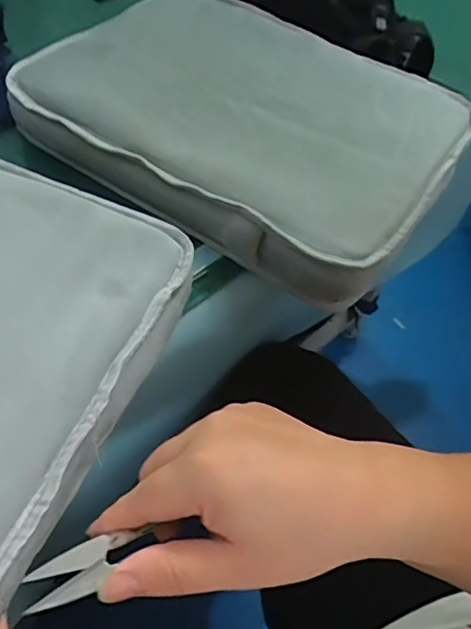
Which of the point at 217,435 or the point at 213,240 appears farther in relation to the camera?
the point at 213,240

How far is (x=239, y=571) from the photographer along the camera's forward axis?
0.734ft

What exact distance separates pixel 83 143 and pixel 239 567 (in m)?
0.344

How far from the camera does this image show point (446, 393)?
125.7cm

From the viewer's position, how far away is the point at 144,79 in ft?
1.553

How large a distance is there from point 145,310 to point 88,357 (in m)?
0.044

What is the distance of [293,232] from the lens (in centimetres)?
37.0

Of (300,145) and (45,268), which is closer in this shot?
(45,268)

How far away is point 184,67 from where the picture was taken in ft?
1.584

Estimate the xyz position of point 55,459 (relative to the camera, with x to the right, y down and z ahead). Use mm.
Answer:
(-92, 74, 272)

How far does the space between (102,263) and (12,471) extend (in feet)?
0.444

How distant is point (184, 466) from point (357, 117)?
349mm

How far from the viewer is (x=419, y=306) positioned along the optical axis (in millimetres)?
1264

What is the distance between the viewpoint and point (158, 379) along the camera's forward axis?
1.366 ft

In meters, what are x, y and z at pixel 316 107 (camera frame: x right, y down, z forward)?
(0.070, -0.181, 0.460)

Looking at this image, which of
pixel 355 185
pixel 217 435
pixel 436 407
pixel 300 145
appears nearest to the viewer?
pixel 217 435

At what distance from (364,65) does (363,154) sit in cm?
12.2

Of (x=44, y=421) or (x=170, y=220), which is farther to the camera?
(x=170, y=220)

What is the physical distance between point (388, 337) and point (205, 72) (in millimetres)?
899

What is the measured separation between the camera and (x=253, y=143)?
423 millimetres

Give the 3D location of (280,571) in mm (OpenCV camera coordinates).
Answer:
(19, 108, 227)

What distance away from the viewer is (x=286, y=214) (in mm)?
378

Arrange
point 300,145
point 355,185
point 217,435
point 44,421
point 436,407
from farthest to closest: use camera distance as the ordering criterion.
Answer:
point 436,407, point 300,145, point 355,185, point 44,421, point 217,435
